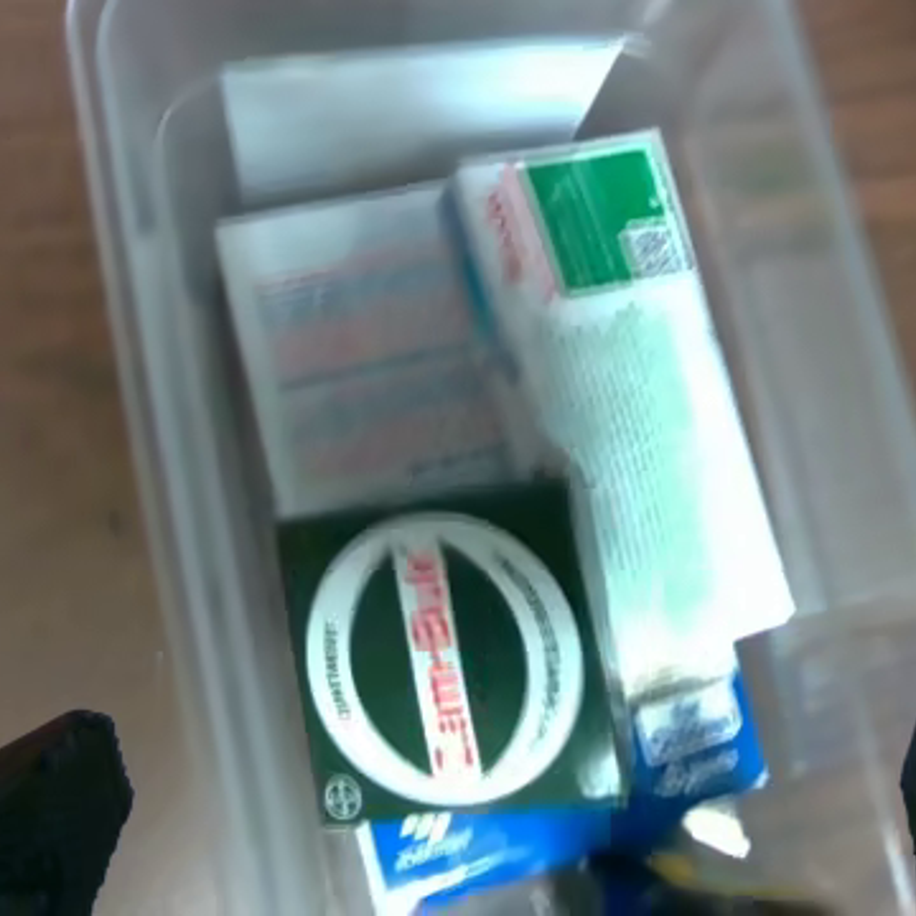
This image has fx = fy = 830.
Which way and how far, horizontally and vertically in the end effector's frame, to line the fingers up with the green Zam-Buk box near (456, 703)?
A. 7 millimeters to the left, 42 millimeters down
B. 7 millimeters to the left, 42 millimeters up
A
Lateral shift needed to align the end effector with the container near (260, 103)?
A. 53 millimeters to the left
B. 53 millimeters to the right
A
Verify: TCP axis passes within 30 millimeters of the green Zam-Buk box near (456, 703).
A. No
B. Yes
A
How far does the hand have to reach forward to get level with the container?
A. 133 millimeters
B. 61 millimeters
A
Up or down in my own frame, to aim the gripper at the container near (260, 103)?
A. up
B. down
A
